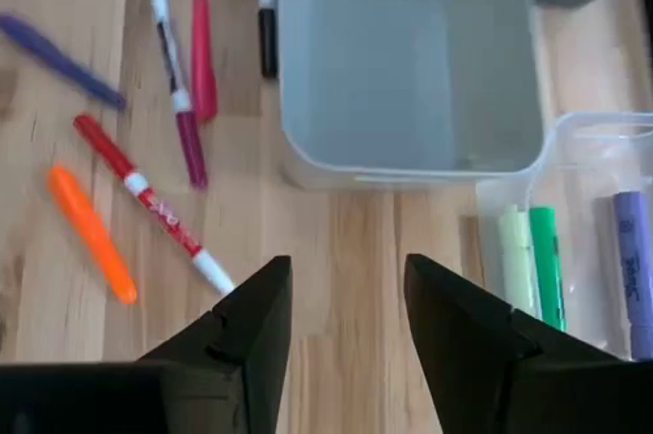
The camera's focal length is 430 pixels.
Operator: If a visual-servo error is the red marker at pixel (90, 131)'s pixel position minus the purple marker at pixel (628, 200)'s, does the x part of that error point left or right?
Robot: Left
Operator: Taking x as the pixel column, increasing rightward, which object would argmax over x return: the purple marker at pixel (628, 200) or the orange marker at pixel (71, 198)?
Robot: The purple marker
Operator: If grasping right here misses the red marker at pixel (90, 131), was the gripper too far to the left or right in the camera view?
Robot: Right
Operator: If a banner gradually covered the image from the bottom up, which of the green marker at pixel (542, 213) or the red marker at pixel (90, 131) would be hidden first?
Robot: The green marker
